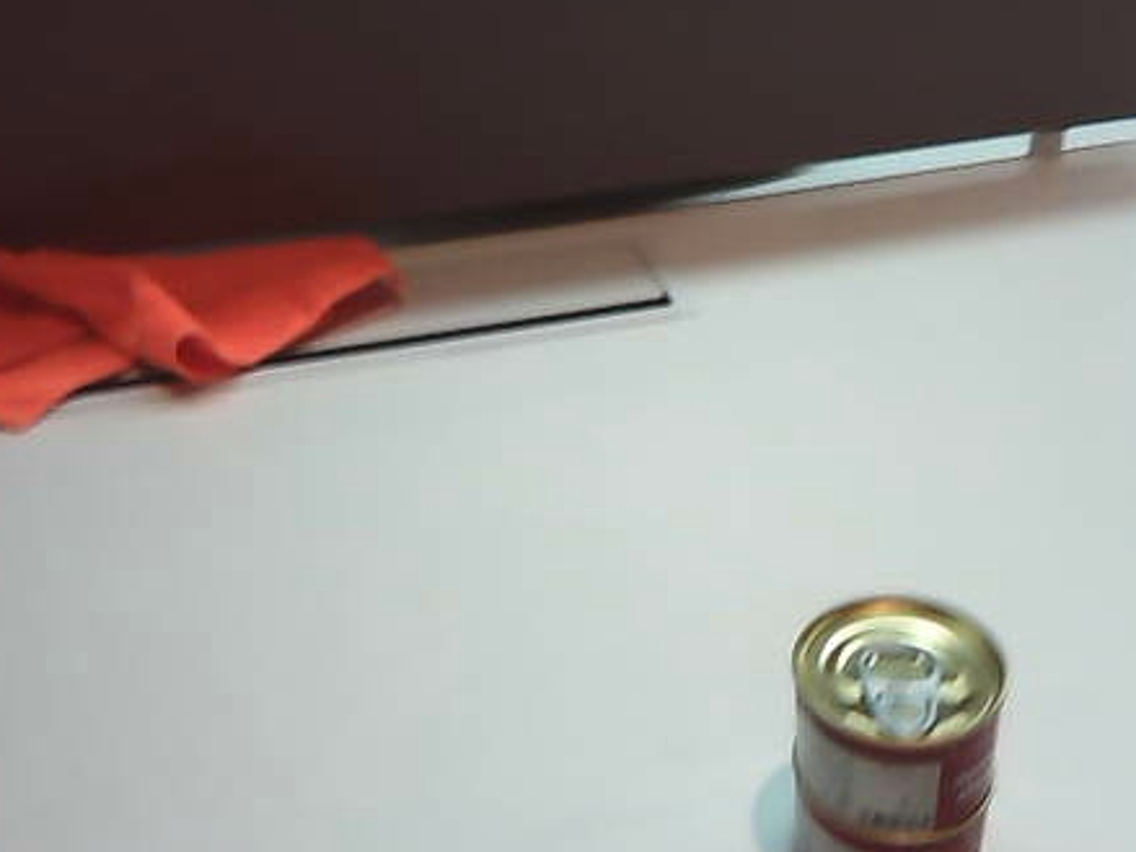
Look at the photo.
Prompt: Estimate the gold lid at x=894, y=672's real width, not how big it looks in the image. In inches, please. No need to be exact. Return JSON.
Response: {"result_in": 2}

